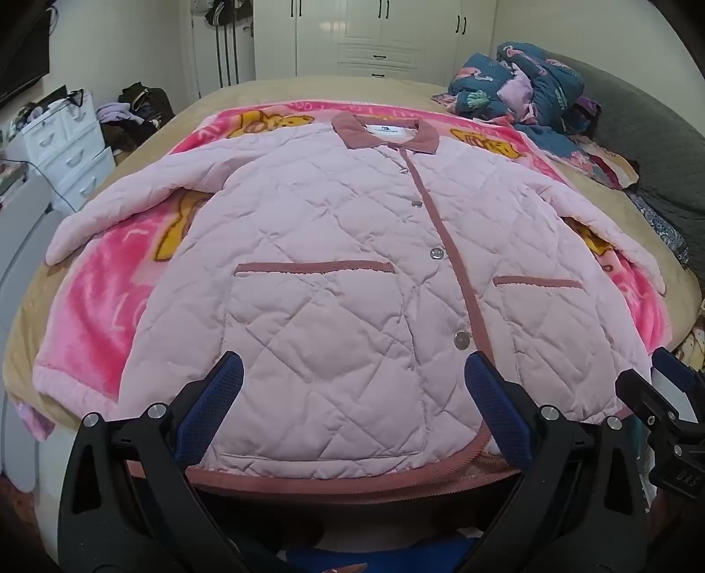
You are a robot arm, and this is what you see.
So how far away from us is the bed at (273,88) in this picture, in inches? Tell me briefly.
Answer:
Roughly 41.9in.
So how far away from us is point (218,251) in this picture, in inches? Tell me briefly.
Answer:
Roughly 9.8in.
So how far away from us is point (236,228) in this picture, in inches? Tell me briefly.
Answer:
Roughly 10.9in.
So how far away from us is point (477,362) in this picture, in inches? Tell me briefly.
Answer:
Roughly 3.7in.
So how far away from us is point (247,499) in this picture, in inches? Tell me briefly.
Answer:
Roughly 5.4in.
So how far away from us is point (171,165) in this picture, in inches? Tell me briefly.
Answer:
Roughly 14.8in.
